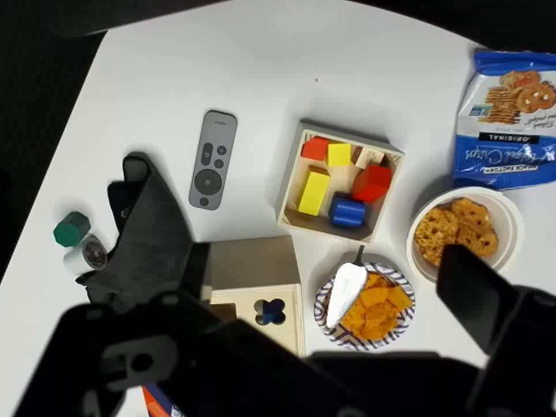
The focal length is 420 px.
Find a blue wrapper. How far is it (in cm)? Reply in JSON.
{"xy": [512, 131], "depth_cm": 57.0}
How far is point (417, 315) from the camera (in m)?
0.691
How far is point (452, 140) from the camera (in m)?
0.587
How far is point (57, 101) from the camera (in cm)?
128.8
